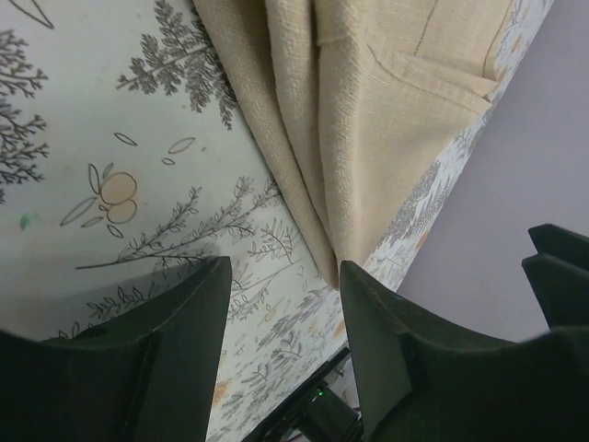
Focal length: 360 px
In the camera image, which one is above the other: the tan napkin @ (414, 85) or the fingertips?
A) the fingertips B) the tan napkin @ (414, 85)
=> B)
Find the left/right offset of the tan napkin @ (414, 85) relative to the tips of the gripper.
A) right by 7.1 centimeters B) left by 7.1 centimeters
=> A)
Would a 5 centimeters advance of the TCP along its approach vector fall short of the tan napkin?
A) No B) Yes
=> B)
